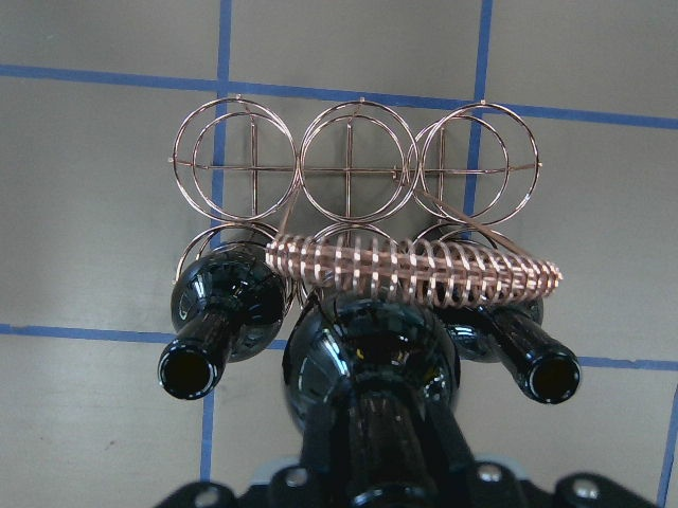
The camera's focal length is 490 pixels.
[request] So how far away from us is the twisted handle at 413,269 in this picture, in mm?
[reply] 144
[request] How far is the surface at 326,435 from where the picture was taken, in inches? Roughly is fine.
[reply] 5
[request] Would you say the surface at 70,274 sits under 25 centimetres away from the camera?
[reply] No.
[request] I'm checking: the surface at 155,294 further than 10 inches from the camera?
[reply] Yes.
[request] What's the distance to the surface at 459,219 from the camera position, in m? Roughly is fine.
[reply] 0.44
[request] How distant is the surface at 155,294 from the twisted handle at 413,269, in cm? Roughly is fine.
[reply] 38
